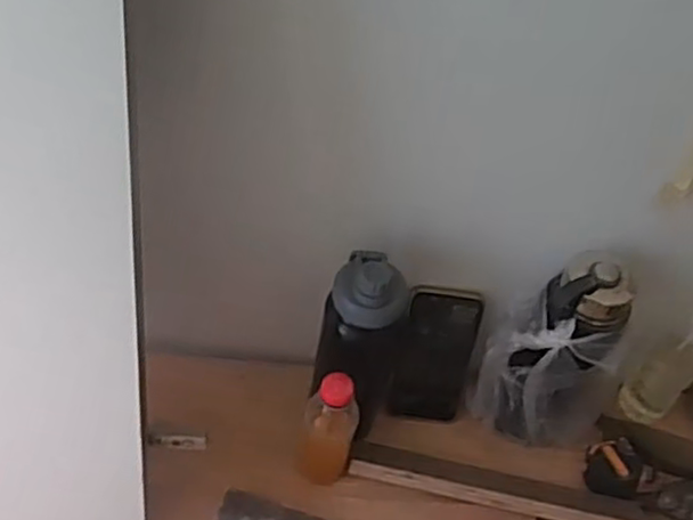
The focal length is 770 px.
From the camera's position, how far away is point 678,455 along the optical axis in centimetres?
87.9

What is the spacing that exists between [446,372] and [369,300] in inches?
8.71

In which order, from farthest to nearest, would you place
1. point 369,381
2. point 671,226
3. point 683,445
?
point 683,445
point 369,381
point 671,226

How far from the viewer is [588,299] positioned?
0.724 m

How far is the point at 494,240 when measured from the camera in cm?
79.5

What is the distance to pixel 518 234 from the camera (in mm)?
786

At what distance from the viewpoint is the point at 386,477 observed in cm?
79.9

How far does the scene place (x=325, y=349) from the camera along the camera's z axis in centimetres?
76.7

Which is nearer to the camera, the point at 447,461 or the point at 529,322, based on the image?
the point at 529,322

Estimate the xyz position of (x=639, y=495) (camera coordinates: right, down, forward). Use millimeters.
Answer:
(317, 254, 838)

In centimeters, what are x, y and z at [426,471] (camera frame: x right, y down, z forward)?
(8.8, 23.0, 84.2)

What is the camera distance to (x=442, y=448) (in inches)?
33.90

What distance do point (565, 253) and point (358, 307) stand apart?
0.751ft

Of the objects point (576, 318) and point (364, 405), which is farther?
point (364, 405)

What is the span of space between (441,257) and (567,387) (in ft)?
0.590

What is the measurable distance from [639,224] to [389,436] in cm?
35.1

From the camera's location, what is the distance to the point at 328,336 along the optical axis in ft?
2.446

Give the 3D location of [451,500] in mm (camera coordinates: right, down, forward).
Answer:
(110, 250, 806)

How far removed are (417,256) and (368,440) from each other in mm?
217

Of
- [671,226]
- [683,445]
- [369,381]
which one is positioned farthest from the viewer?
[683,445]

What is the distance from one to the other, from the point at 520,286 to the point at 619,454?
0.223m

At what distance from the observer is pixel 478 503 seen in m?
0.810

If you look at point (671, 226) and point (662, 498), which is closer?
point (671, 226)
